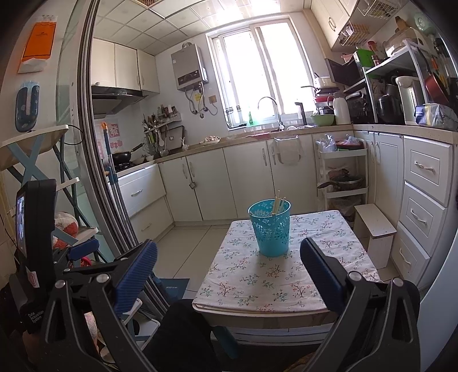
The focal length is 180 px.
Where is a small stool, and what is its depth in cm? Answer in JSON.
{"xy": [372, 229], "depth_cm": 67.9}
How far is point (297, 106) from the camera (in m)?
1.507
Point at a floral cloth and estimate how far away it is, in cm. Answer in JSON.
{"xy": [245, 280], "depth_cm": 44.9}
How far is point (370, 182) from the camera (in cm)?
92.1
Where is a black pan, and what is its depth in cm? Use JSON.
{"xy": [120, 158], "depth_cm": 148.1}
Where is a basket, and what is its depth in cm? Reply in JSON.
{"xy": [271, 229], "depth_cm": 48.4}
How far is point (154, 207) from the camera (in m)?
1.594
